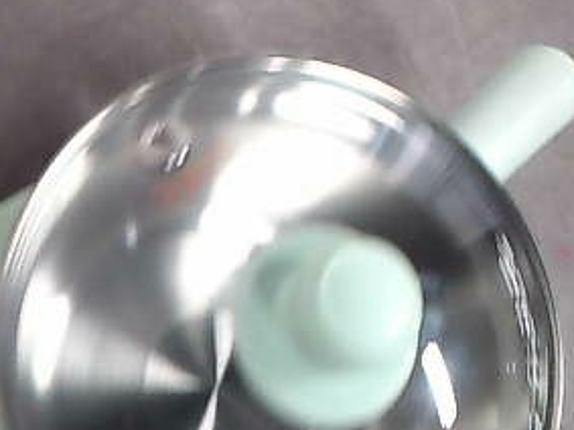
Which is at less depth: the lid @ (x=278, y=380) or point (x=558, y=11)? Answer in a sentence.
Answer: The closer one is the lid @ (x=278, y=380).
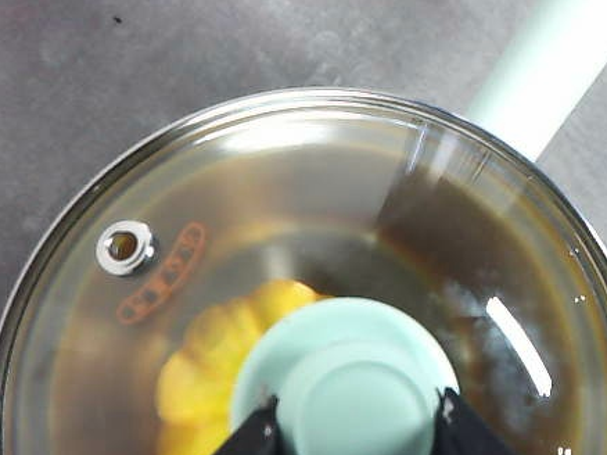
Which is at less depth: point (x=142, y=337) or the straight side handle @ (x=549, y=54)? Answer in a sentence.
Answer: The closer one is point (x=142, y=337).
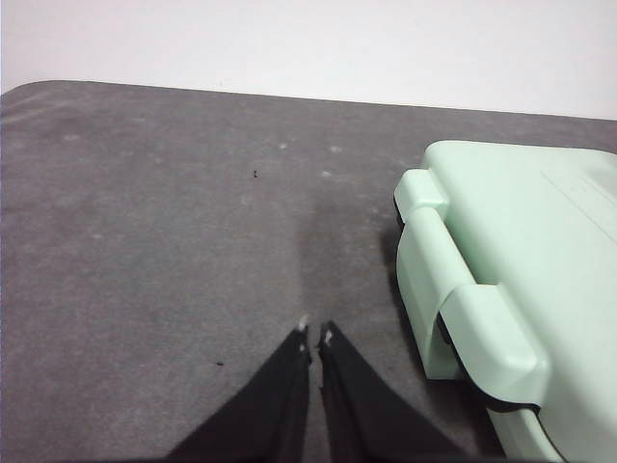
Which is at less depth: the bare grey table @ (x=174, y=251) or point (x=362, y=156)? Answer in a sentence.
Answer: The closer one is the bare grey table @ (x=174, y=251).
